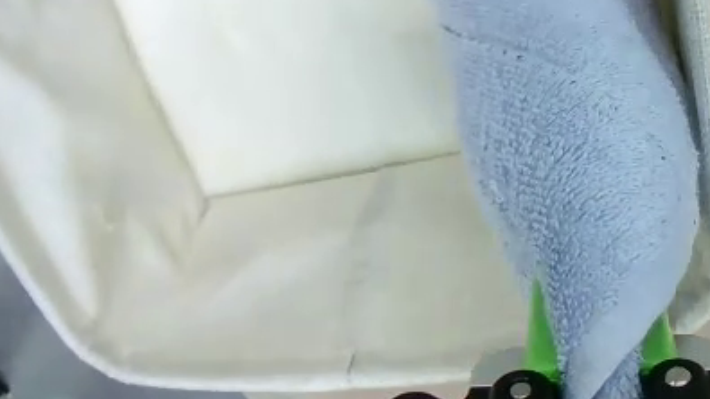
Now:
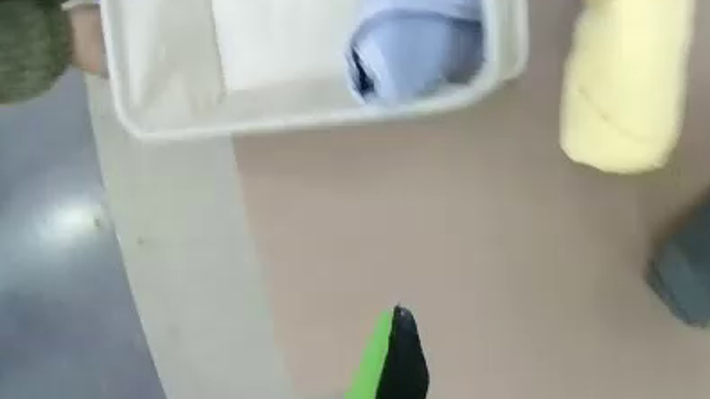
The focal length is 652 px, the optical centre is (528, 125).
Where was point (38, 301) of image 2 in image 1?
hidden
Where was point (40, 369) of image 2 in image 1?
hidden
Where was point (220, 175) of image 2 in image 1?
hidden
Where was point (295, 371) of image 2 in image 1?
out of view
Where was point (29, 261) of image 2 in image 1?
hidden
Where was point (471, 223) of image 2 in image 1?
hidden
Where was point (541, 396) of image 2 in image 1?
out of view
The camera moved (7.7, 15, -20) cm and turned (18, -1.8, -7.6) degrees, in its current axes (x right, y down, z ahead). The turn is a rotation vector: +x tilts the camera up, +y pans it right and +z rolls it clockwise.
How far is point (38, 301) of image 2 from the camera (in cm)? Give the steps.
In image 1: hidden, so can't triangulate
Estimated depth ≈ 169.9 cm
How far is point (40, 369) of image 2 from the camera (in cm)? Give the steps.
In image 1: hidden, so can't triangulate
Estimated depth ≈ 176.8 cm
